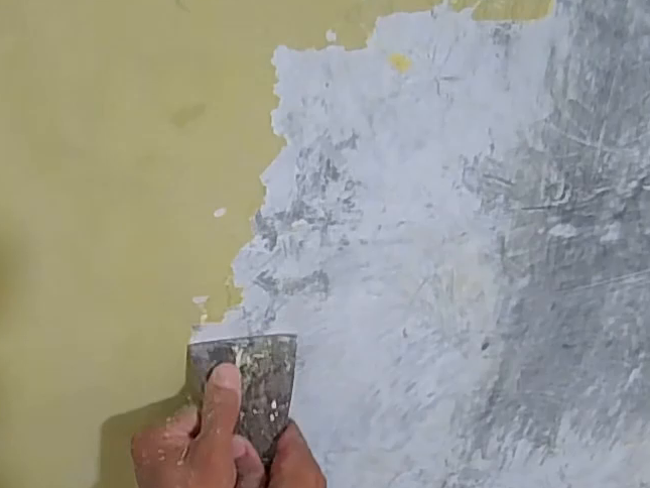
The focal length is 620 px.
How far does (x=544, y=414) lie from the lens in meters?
0.509

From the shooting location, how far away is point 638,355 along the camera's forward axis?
0.490m

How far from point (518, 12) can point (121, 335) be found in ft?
1.013

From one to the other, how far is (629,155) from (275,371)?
0.909 feet

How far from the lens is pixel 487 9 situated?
303 millimetres

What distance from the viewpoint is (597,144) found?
0.361 metres

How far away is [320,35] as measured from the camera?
11.78 inches

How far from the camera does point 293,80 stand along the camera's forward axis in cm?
31.1

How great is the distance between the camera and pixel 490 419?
50.0 cm

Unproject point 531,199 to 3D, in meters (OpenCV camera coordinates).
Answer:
(0.130, -0.031, 0.376)

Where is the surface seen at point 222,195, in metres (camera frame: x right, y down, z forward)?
(-0.056, -0.027, 0.339)

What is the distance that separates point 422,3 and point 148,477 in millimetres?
317

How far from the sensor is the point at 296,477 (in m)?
0.352

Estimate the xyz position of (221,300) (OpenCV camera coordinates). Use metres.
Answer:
(-0.064, 0.035, 0.379)

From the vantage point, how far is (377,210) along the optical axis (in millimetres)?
363
